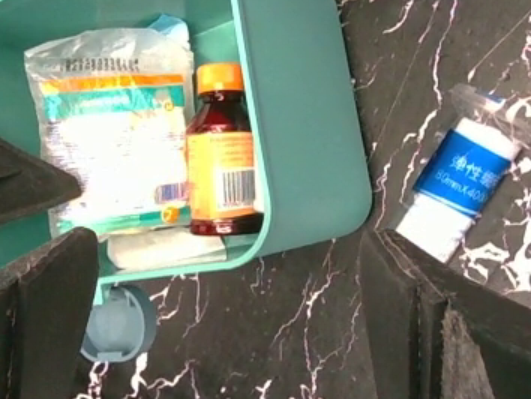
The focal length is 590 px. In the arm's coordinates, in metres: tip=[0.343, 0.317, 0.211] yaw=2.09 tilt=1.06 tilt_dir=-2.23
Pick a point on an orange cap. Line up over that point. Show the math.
Orange cap: pixel (216, 77)
Going straight down, the gripper lands at: (422, 222)
Error right in the picture: about -0.113 m
Error up in the picture: about 0.082 m
Picture right, in the arm's axes = (cos(yaw), sin(yaw)) = (cos(2.09), sin(2.09)) = (-0.496, 0.868)
Picture up, in the arm's axes = (-sin(yaw), cos(yaw)) = (-0.868, -0.496)
Move = error right * picture right + error up * picture up = -0.113 * (-0.496, 0.868) + 0.082 * (-0.868, -0.496) = (-0.015, -0.139) m
Goal = tip + move = (0.343, 0.317) + (-0.015, -0.139) = (0.328, 0.178) m
Length of the move = sqrt((-0.015)^2 + (-0.139)^2) = 0.140 m
Lined up before the move (within 0.02 m)? 0.140 >= 0.02, so no
